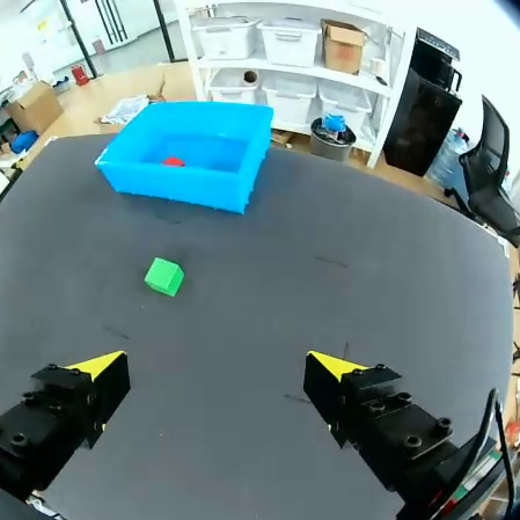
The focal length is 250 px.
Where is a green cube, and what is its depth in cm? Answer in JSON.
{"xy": [166, 277], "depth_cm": 25.5}
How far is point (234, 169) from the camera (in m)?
0.343
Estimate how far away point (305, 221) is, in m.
0.297
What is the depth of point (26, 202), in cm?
39.4
